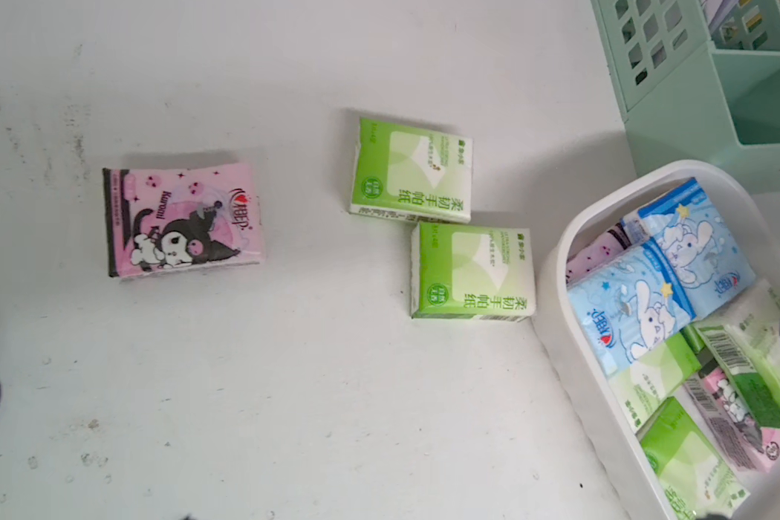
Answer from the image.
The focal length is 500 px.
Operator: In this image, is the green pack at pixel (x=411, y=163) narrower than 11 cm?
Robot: yep
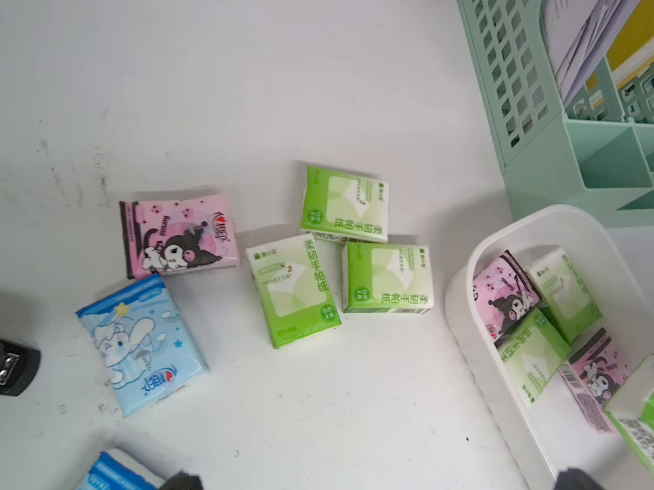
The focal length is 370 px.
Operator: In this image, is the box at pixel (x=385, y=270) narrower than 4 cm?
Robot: nope
